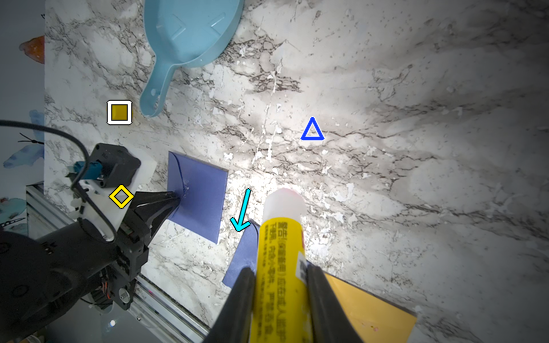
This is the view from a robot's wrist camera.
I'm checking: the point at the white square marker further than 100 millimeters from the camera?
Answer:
Yep.
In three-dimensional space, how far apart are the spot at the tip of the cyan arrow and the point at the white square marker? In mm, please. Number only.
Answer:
261
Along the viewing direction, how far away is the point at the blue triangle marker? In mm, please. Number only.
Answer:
225
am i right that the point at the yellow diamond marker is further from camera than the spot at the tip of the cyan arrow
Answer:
Nope.
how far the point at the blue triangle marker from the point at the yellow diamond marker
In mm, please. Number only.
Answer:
211
